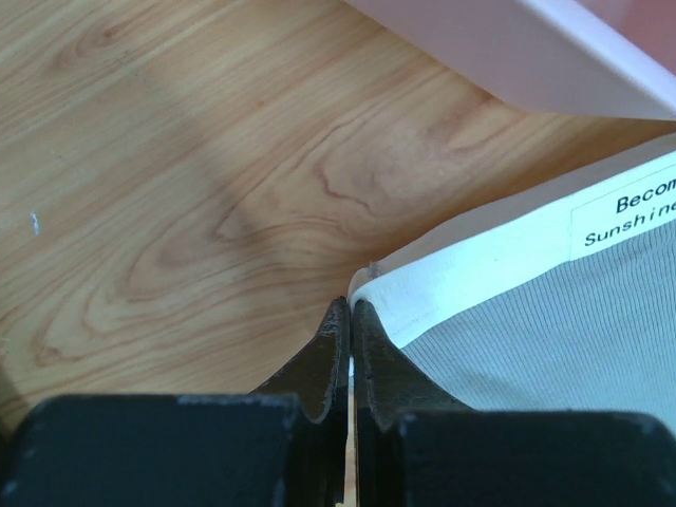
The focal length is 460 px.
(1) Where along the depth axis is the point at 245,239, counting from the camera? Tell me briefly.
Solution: About 15.9 cm from the camera.
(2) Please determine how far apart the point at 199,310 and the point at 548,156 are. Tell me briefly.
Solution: 13.7 cm or so.
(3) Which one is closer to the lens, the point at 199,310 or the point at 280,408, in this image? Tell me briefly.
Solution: Pretty sure it's the point at 280,408.
